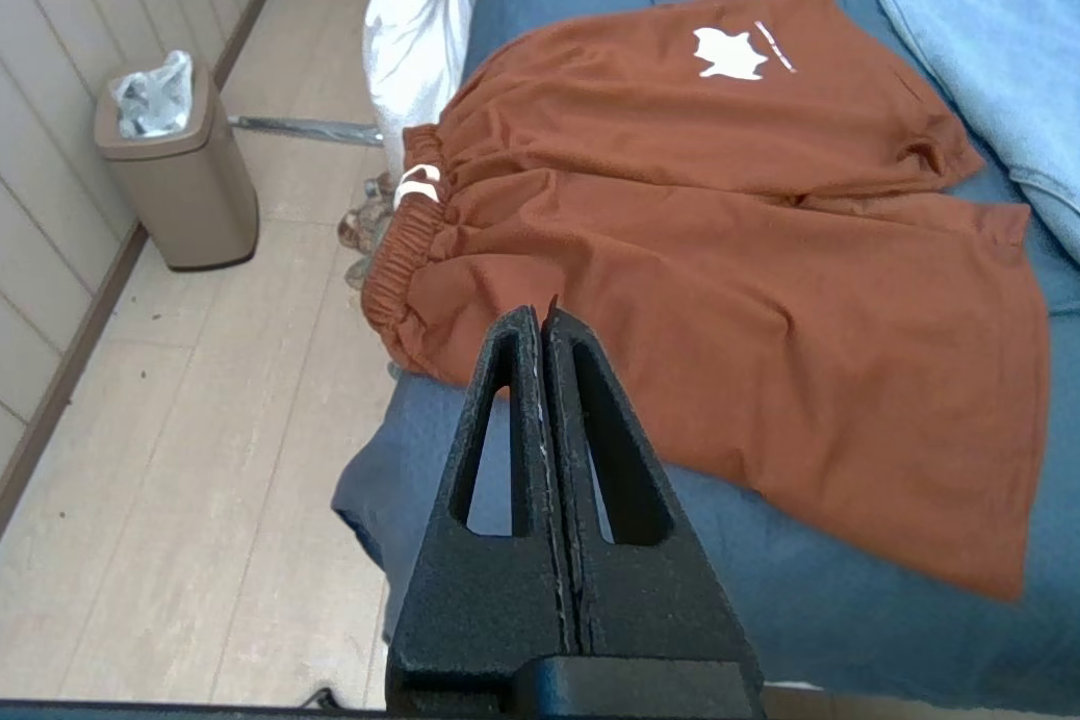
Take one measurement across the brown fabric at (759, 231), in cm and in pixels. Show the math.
True size ≈ 47.7 cm
Endpoints: (448, 107), (1046, 345)
Apparent size = √((1046 − 448)² + (345 − 107)²) = 644 px
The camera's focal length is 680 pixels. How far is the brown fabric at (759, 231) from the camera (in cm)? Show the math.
Distance = focal length × true size ÷ apparent size = 680 × 47.7 ÷ 644 = 50.4 cm
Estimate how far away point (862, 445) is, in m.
0.412
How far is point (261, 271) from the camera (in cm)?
125.4
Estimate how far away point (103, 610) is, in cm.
95.5
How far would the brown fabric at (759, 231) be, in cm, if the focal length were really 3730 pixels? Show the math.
Distance = focal length × true size ÷ apparent size = 3730 × 47.7 ÷ 644 = 276.3 cm
